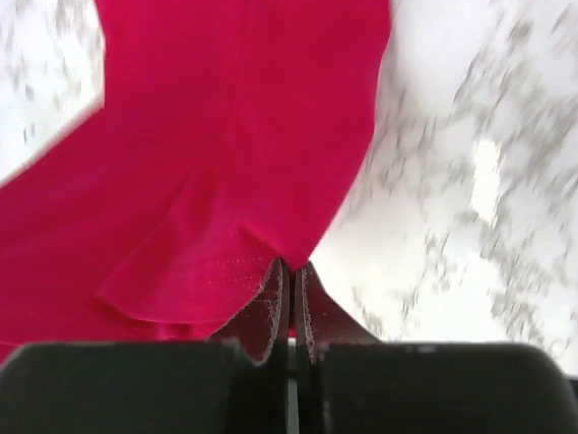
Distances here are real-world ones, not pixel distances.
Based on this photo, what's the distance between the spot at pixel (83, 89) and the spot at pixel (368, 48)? 0.245 m
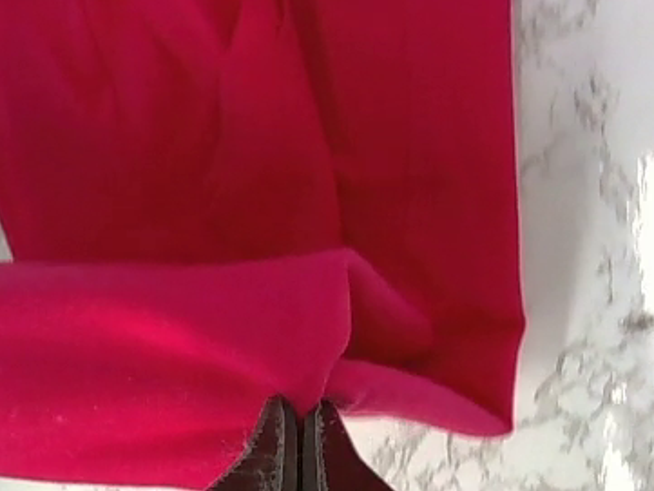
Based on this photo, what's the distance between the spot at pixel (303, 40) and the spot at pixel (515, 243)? 0.115 m
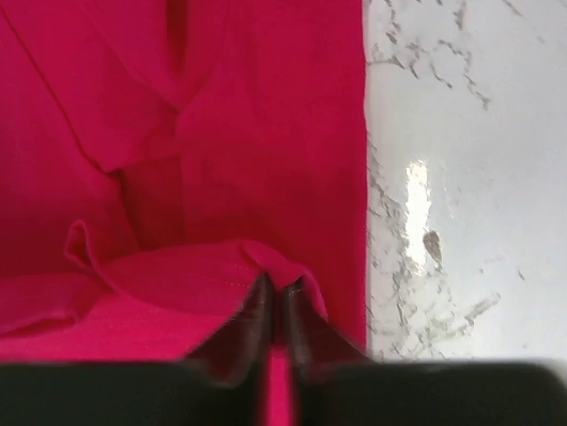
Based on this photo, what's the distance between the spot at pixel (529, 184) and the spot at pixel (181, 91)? 0.147 m
